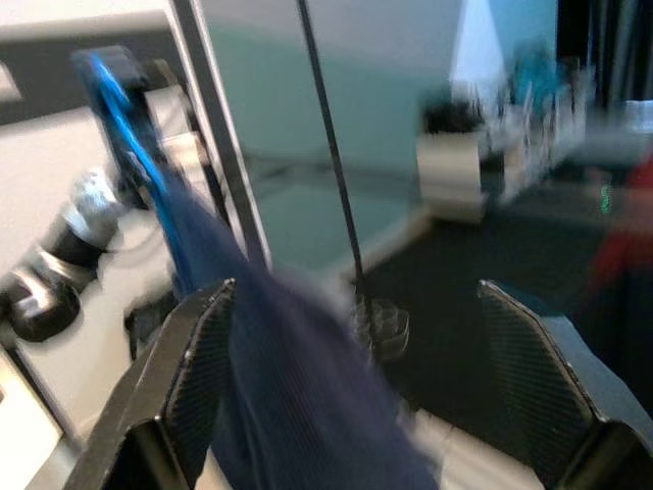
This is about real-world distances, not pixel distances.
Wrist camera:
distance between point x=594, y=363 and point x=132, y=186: 331 mm
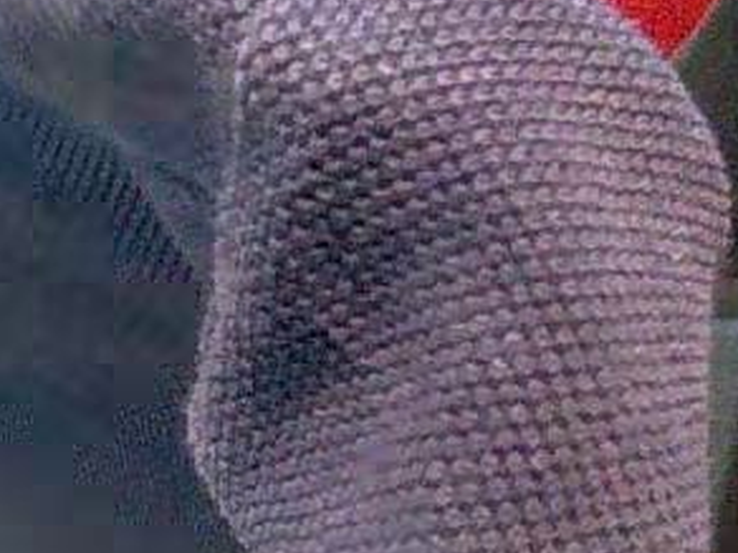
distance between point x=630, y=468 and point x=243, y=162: 30 mm
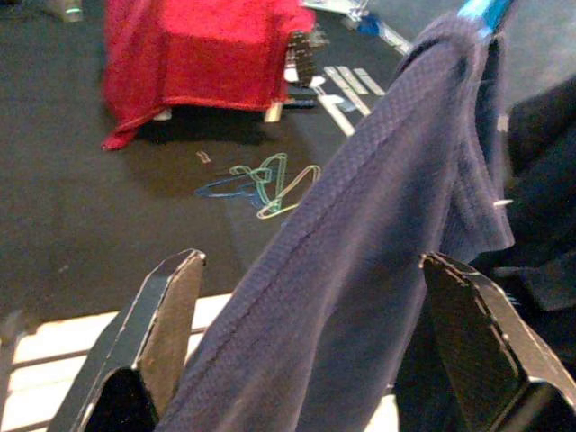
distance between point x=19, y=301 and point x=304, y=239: 908 mm
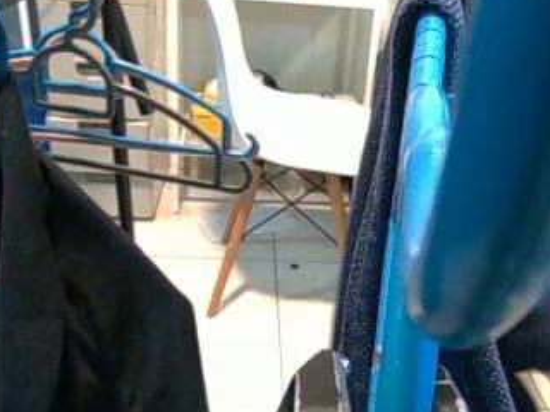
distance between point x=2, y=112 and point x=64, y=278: 112 mm
